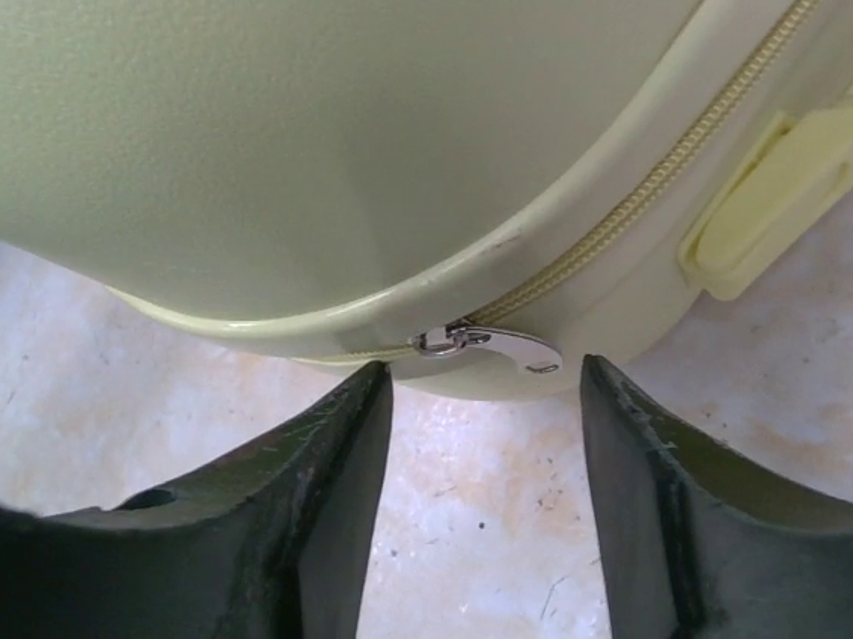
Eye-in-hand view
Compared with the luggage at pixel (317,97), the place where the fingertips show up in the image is lower.
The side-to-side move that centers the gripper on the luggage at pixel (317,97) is 2 cm to the left.
